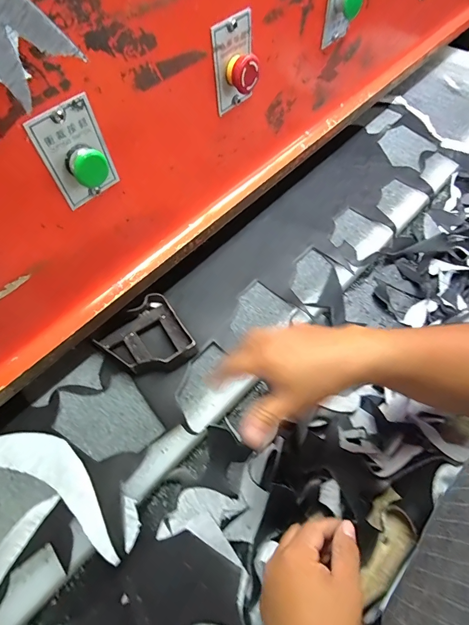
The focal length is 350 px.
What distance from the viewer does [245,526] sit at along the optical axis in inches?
15.18

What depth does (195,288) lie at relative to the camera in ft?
1.808

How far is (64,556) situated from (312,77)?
69.9cm

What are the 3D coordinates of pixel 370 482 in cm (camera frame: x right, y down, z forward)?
(15.4, 19.1, 39.5)

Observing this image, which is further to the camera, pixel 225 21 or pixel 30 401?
pixel 30 401

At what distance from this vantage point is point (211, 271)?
0.569 m

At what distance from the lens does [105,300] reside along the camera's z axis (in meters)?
0.447

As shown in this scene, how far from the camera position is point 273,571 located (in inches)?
11.67

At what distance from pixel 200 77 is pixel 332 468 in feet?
1.512

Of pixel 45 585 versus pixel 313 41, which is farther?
pixel 313 41

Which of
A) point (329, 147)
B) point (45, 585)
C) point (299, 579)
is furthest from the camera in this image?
point (329, 147)

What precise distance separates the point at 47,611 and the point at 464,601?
1.306 feet

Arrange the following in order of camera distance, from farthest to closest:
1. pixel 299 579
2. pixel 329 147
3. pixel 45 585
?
pixel 329 147 > pixel 45 585 > pixel 299 579

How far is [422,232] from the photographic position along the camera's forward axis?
60.4 centimetres

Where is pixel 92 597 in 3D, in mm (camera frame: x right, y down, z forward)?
(-153, 308, 378)

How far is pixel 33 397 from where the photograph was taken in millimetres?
445

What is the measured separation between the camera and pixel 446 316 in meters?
0.500

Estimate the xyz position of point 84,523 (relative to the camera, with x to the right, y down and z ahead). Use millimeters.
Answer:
(-161, 227, 376)

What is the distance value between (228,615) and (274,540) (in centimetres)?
7.9

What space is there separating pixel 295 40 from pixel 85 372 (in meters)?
0.516

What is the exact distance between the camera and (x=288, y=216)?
0.624m

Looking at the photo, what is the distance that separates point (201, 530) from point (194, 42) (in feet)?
1.693
